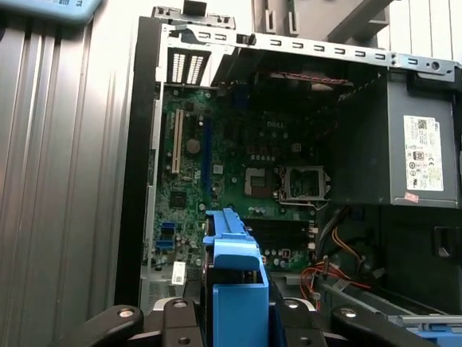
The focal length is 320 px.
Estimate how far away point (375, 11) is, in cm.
40.9
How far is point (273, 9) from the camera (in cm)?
48.2
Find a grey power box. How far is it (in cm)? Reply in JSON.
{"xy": [393, 143], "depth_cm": 32.1}
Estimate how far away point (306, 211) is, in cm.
44.2
